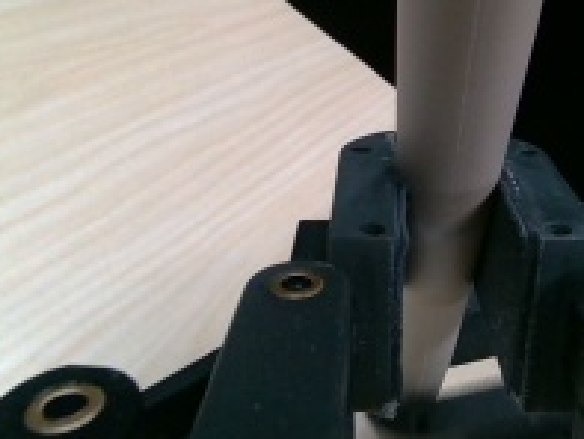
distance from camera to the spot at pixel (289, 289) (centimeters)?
Approx. 7.7 cm
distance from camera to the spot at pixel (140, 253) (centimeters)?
Approx. 30.8 cm
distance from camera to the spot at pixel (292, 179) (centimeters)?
Approx. 37.4 cm
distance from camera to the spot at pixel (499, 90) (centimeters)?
Approx. 7.9 cm
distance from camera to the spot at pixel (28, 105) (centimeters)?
Approx. 34.4 cm
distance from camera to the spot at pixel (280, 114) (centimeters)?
Approx. 40.8 cm
